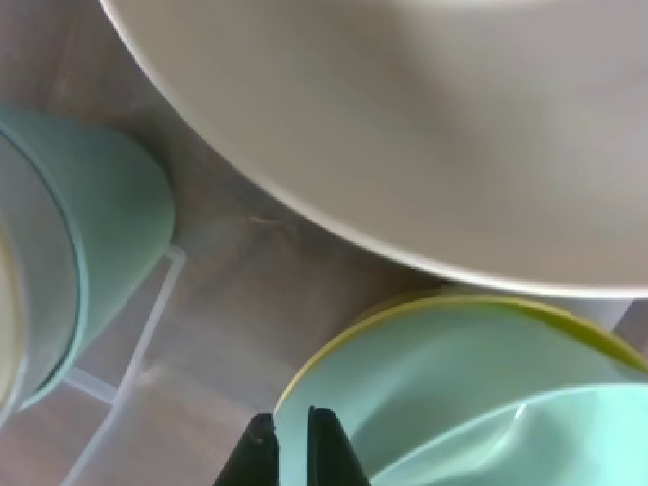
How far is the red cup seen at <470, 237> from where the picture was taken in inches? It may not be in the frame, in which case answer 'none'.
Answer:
none
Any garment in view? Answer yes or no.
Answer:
No
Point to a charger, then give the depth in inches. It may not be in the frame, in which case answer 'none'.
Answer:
none
Range to the green cup seen at <113, 201> in inches? It may not be in the frame, in which case answer 'none'.
Answer:
5.4
